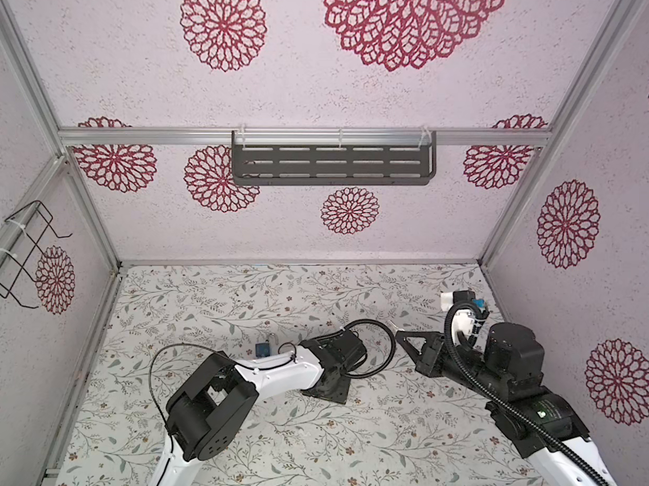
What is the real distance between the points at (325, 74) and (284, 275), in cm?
55.5
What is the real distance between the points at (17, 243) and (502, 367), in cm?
89.4
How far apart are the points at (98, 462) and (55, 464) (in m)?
0.100
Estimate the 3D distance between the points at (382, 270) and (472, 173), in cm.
36.0
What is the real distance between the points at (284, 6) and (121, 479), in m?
1.010
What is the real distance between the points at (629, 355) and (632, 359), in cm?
0.9
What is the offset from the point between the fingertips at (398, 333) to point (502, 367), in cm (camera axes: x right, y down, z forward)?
9.3, 3.2, -17.1
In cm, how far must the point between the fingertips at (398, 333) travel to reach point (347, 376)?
20.1
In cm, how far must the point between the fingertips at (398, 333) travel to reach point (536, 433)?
26.9
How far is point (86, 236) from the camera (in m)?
1.137
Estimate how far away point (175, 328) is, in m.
1.080
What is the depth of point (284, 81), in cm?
87.2
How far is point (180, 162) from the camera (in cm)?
101.1
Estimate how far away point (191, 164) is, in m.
1.020
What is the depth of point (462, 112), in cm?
92.0
